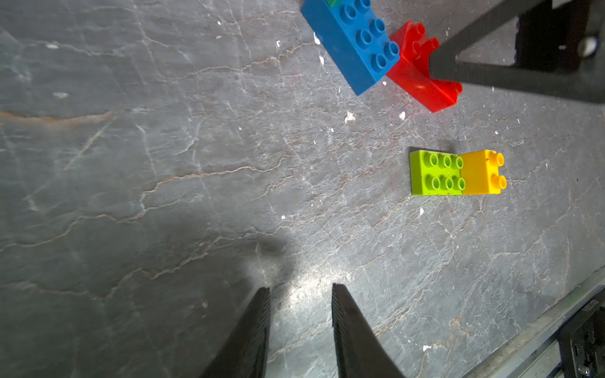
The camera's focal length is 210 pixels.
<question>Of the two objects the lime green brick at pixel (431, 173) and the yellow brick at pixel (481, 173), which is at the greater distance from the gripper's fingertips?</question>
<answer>the yellow brick</answer>
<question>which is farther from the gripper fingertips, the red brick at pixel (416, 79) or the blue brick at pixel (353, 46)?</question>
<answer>the red brick</answer>
